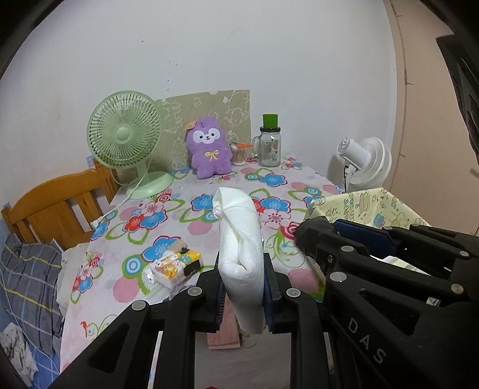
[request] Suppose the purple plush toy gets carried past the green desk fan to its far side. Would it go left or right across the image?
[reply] left
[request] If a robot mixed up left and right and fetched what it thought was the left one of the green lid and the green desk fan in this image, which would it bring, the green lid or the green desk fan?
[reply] the green lid
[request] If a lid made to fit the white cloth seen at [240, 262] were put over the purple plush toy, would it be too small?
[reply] yes
